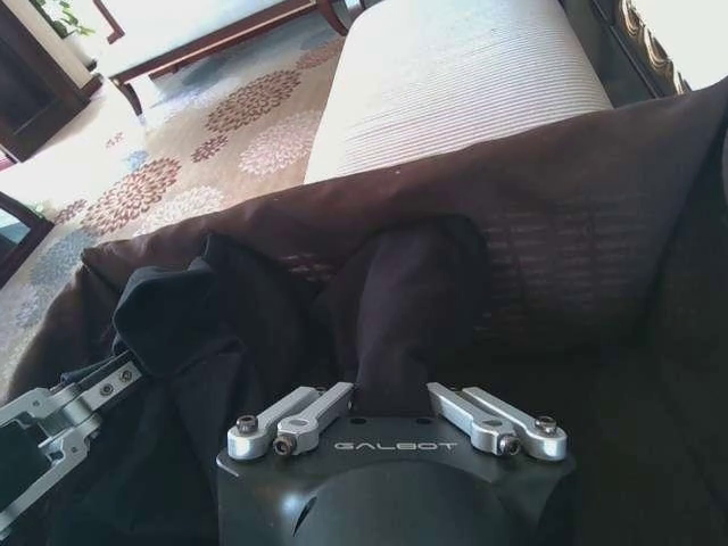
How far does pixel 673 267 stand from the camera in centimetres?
23.3

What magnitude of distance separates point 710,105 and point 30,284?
2344mm

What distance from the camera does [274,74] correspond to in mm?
2492

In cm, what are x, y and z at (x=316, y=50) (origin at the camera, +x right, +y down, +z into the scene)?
(-23.7, -127.0, 248.4)

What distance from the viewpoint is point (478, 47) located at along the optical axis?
797mm

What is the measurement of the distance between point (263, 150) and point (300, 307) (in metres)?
1.759

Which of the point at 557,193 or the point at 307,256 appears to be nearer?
the point at 557,193

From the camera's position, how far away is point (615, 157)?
21.1cm

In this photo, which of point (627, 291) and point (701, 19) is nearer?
point (627, 291)

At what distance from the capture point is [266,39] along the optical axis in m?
2.979

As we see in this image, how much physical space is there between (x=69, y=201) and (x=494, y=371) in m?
2.725

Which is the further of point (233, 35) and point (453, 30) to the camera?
point (233, 35)

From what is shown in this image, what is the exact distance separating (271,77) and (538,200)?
2568 mm

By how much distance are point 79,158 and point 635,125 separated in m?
3.373

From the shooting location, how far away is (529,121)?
604 millimetres

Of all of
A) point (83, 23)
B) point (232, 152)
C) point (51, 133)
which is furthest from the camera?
point (83, 23)

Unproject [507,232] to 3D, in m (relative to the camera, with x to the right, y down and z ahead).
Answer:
(0.083, -0.025, 0.249)

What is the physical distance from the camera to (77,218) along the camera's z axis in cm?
221.4

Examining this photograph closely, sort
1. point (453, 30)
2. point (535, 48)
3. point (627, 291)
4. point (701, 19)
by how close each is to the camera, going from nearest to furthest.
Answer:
point (627, 291) < point (701, 19) < point (535, 48) < point (453, 30)

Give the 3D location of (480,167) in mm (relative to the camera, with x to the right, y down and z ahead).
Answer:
(63, -57, 233)

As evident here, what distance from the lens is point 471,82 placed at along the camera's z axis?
727 millimetres

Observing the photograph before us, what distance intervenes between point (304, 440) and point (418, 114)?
683 millimetres

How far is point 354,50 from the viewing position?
1035mm
